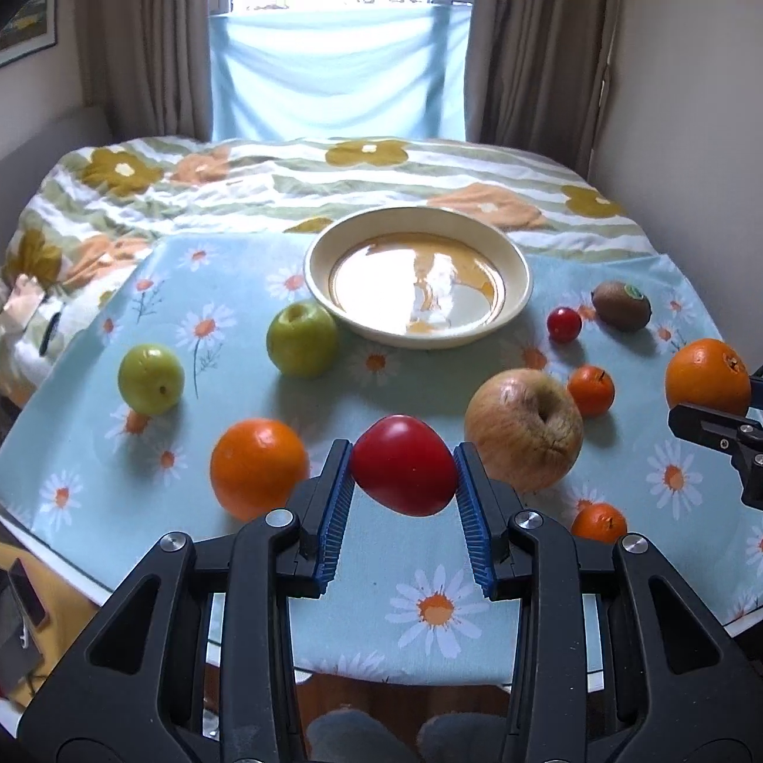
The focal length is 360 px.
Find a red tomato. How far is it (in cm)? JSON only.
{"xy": [403, 465], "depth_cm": 10.3}
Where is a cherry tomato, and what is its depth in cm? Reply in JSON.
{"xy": [564, 324], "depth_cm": 28.3}
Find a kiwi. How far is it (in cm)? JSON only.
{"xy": [620, 304], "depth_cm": 29.8}
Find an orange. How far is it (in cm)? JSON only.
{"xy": [258, 468], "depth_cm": 16.4}
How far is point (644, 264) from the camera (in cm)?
41.0
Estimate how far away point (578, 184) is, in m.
1.013
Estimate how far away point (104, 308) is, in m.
0.267
